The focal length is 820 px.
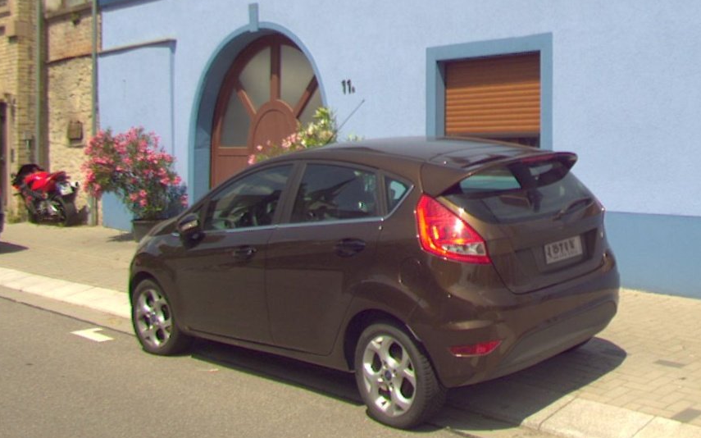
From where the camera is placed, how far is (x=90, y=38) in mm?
15906

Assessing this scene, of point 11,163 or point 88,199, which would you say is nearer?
point 88,199

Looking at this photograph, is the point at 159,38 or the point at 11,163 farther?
the point at 11,163

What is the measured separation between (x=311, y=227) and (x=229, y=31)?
314 inches

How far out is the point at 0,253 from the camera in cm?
1264

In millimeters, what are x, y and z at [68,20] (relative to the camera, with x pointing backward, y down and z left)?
(-16722, -3781, 5314)

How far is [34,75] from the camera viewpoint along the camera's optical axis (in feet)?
57.3

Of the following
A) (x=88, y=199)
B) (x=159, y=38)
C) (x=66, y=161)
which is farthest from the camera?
(x=66, y=161)

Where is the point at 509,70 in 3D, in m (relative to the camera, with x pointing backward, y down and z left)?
(-8.36, -1.52, -1.68)

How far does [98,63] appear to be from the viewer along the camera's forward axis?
1542 centimetres

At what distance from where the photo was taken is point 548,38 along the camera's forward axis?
305 inches

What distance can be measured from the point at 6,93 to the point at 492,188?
15.6 m

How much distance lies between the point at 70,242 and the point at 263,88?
3.76 m

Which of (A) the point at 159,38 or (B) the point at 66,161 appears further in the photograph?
(B) the point at 66,161

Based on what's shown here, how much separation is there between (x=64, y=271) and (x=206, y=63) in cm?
379

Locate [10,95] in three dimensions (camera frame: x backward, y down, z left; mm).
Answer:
(-17483, -2450, 6558)

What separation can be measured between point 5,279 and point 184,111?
4.04 metres

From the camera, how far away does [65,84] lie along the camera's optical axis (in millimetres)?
16757

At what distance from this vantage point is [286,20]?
439 inches

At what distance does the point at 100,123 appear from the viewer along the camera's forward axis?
51.0 feet

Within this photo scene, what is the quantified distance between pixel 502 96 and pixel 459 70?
0.67 meters

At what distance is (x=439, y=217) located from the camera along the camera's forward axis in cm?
417

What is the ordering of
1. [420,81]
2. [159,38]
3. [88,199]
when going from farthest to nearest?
[88,199]
[159,38]
[420,81]
